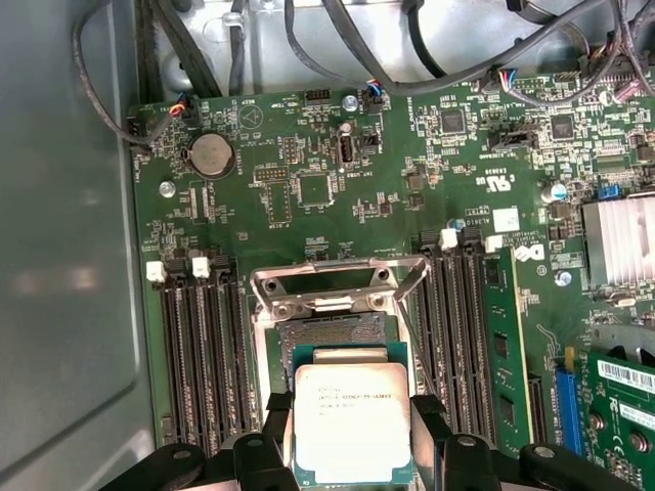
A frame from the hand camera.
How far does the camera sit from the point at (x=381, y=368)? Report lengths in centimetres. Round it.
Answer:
About 15cm
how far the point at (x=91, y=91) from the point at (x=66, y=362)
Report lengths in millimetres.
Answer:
About 106mm
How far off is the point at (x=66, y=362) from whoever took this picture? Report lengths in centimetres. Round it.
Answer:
About 14cm
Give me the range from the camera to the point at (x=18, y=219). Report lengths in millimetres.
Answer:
About 120mm
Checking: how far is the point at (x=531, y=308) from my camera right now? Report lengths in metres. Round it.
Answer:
About 0.21m
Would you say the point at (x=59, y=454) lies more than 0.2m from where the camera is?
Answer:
No
